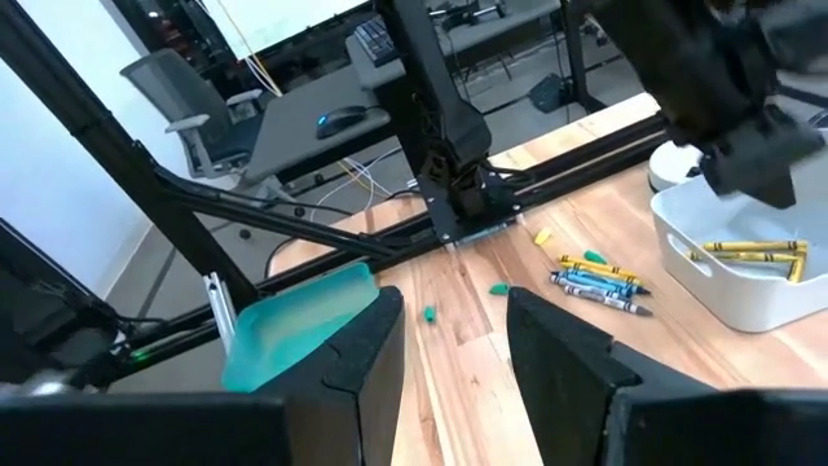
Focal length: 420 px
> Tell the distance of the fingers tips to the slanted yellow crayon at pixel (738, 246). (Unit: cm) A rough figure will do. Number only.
45
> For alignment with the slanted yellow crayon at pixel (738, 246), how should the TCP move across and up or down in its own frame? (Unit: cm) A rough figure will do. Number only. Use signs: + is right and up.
31, -11
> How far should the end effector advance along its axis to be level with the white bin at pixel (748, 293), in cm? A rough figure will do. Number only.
20
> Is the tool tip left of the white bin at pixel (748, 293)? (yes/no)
yes
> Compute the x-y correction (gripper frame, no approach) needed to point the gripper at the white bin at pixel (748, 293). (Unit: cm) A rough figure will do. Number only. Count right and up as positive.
25, -11
